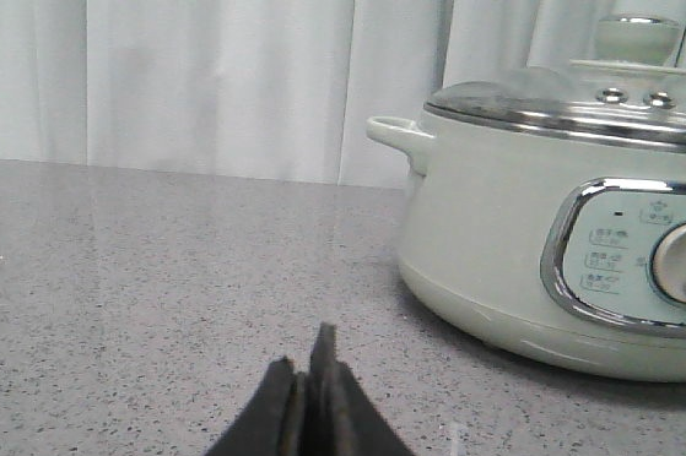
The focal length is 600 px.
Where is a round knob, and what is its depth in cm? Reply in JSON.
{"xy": [680, 251], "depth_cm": 27.7}
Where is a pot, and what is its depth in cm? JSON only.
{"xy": [552, 239], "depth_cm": 29.9}
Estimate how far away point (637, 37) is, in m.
0.353
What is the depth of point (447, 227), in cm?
34.6
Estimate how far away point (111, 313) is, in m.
0.369
